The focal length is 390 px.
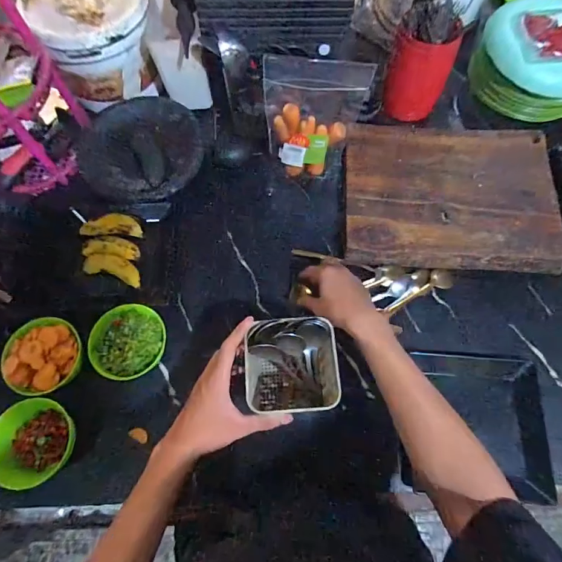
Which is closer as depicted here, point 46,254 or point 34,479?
point 34,479

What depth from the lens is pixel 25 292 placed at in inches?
25.89

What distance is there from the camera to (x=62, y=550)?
53.2cm

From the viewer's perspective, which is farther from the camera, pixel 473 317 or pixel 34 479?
pixel 473 317

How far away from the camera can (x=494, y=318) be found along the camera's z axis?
649 mm

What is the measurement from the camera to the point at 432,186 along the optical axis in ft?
2.179

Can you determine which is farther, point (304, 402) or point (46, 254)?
point (46, 254)

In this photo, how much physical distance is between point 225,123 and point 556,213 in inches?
23.73

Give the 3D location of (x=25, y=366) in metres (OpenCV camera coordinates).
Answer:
(-0.361, 0.121, 0.549)

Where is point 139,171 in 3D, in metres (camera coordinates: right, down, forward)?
(-0.249, -0.193, 0.684)

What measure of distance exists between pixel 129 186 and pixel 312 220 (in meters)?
0.330

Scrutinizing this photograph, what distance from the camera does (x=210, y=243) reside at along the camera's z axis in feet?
2.286

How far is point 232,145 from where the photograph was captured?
2.357 ft

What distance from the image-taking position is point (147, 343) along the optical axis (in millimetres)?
586

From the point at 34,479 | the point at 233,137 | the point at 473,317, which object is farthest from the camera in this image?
the point at 233,137

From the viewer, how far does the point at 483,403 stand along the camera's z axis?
0.598 metres

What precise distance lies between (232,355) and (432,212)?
0.420 m

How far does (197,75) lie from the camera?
70.0 cm

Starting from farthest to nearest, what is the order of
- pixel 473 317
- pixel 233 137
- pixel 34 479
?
pixel 233 137
pixel 473 317
pixel 34 479

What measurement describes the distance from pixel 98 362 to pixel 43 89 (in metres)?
0.454

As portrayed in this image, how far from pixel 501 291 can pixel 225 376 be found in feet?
1.591

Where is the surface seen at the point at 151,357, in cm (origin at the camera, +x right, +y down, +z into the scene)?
(-19.4, 11.5, 58.4)

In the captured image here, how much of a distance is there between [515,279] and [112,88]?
0.803 m
